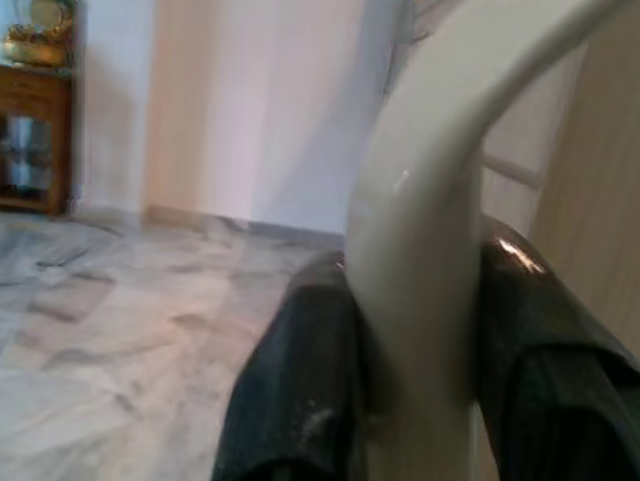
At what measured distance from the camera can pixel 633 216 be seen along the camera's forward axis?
0.714 meters

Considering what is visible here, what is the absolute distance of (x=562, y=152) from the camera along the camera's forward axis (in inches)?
26.87

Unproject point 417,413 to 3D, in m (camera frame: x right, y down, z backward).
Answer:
(0.015, 0.027, -0.079)

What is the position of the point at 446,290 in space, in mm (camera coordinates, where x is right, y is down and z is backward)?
(17, 7, -69)

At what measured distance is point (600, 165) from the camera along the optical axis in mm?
686

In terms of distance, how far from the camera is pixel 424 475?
0.085 metres

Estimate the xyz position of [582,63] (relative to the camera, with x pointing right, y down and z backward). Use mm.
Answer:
(341, -230, -649)

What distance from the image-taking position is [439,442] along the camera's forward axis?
0.082 meters

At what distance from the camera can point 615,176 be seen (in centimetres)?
69.4

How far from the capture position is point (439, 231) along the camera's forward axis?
0.215 feet

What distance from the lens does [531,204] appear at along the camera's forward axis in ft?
2.429

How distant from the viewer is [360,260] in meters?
0.071
